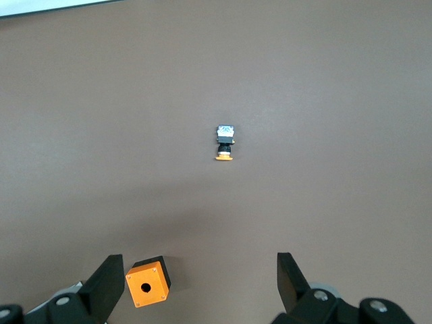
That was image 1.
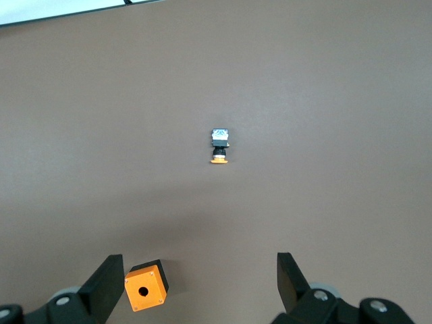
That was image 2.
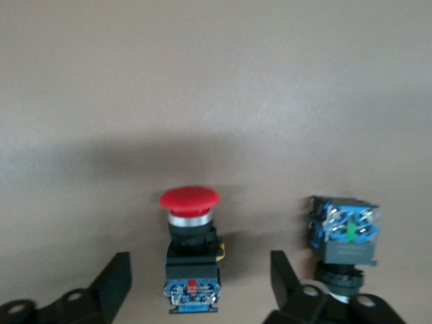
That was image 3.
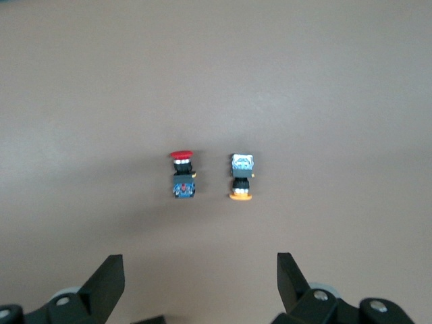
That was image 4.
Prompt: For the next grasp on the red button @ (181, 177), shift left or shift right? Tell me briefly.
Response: Going by the photo, left.

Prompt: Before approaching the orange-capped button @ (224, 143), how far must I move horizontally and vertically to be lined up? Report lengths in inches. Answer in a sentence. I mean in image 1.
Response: I'd say 1 inch right and 2 inches up.

